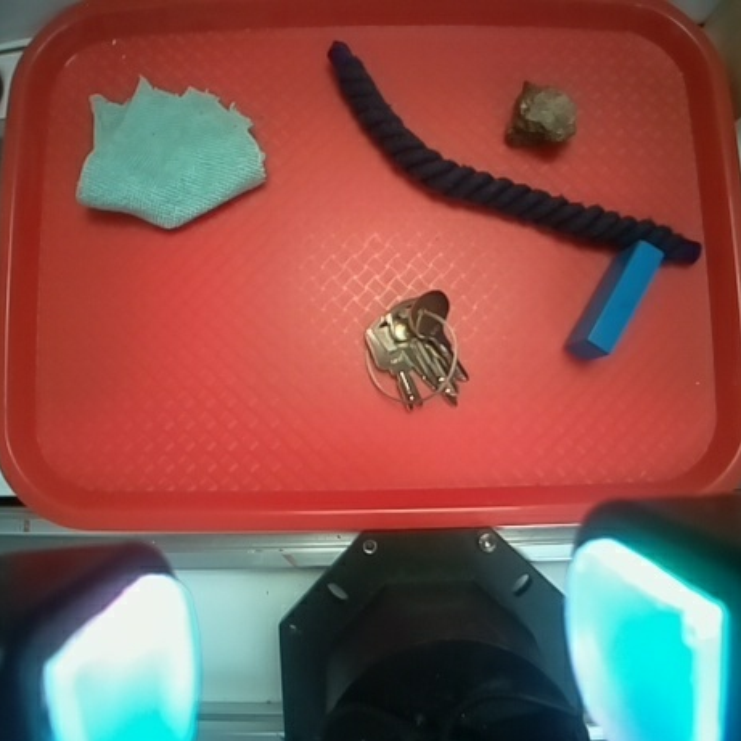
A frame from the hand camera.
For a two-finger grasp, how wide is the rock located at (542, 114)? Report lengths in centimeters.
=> 3.3 cm
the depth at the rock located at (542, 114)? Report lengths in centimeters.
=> 26.8 cm
